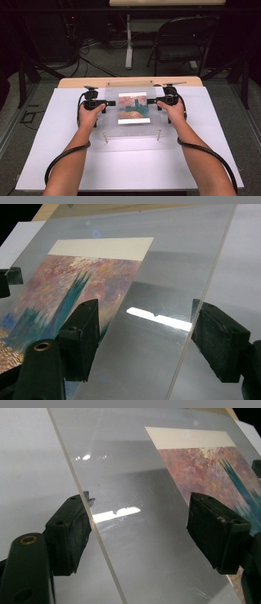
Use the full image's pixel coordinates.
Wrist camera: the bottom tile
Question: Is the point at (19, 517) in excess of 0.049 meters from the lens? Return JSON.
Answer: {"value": true}

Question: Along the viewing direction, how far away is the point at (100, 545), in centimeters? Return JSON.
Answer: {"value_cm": 12.8}

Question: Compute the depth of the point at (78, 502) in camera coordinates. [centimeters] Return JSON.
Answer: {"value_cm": 9.1}

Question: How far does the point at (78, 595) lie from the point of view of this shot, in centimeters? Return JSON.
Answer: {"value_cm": 11.5}

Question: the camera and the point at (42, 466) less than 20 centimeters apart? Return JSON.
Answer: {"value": true}

